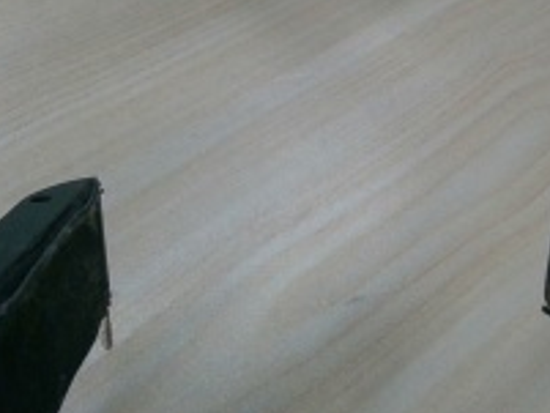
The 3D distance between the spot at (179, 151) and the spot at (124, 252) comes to 0.029 meters.
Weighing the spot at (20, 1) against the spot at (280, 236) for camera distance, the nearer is the spot at (280, 236).
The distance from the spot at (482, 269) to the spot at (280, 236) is 0.048 meters.
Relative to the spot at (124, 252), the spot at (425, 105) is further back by 0.033 meters.
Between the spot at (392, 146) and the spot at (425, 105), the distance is 0.019 meters.
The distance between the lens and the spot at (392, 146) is 0.155 meters.
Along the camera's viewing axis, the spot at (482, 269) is 0.139 meters out.
